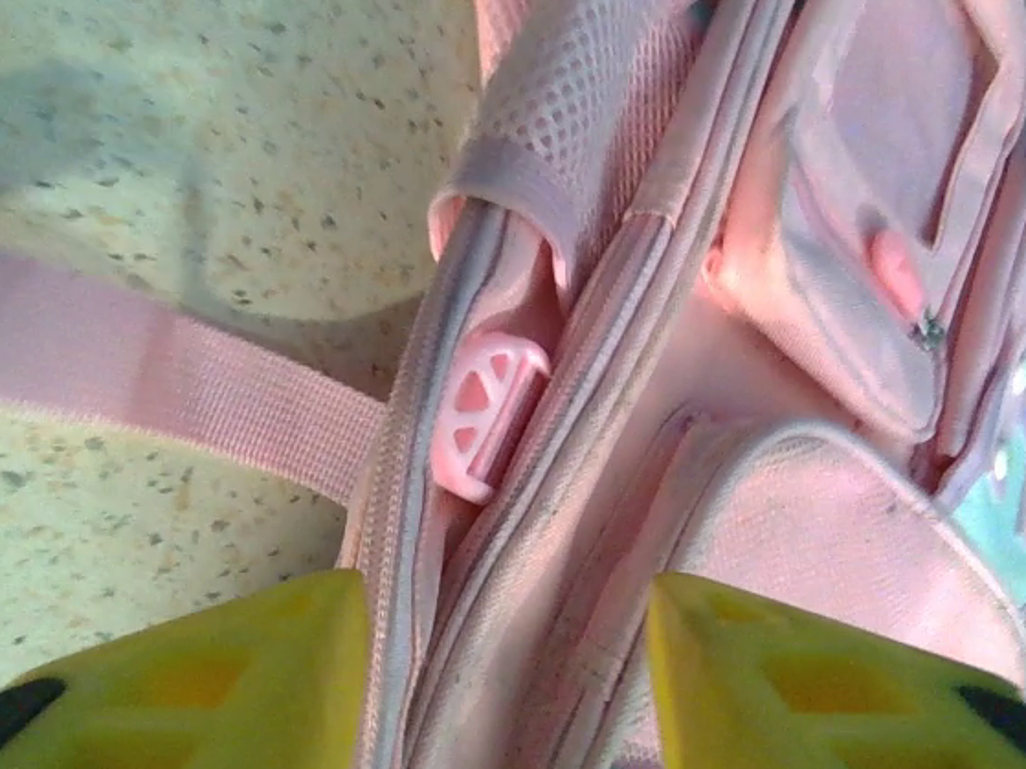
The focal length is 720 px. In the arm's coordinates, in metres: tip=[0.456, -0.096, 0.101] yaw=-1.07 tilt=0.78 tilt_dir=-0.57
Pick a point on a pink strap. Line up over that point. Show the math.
Pink strap: at (11, 331)
Where the gripper would land: (423, 562)
Offset right in the picture ≈ -0.044 m
Offset up in the picture ≈ 0.033 m
Picture right, in the arm's axes = (cos(yaw), sin(yaw)) = (cos(-1.07), sin(-1.07)) = (0.480, -0.877)
Picture up, in the arm's axes = (-sin(yaw), cos(yaw)) = (0.877, 0.480)
Move = offset right × picture right + offset up × picture up = -0.044 × (0.480, -0.877) + 0.033 × (0.877, 0.480) = (0.008, 0.054) m
Target = tip + move = (0.456, -0.096) + (0.008, 0.054) = (0.464, -0.042) m
Length of the move = √(0.008² + 0.054²) = 0.055 m
Lined up before the move (within 0.02 m)? 0.055 ≥ 0.02, so no
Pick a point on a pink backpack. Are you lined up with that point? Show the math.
Pink backpack: at (746, 334)
Where the gripper would land: (423, 562)
Offset right in the picture ≈ 0.103 m
Offset up in the picture ≈ 0.026 m
Picture right, in the arm's axes = (cos(yaw), sin(yaw)) = (cos(-1.07), sin(-1.07)) = (0.480, -0.877)
Picture up, in the arm's axes = (-sin(yaw), cos(yaw)) = (0.877, 0.480)
Move = offset right × picture right + offset up × picture up = 0.103 × (0.480, -0.877) + 0.026 × (0.877, 0.480) = (0.072, -0.078) m
Target = tip + move = (0.456, -0.096) + (0.072, -0.078) = (0.528, -0.174) m
Length of the move = √(0.072² + (-0.078)²) = 0.106 m
Lined up (within 0.02 m)? 0.106 ≥ 0.02, so no
